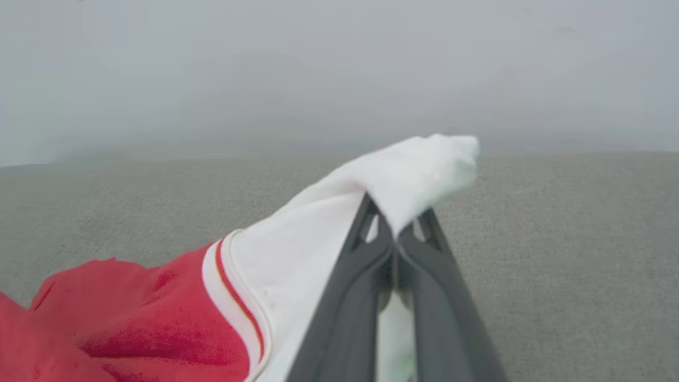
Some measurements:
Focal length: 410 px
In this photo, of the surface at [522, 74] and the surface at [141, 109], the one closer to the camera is the surface at [522, 74].
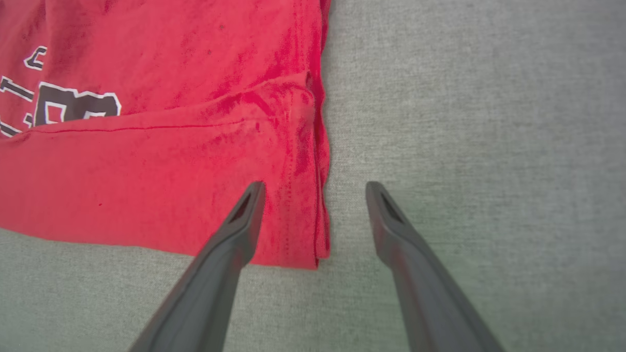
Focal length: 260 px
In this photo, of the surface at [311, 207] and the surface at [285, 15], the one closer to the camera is the surface at [311, 207].
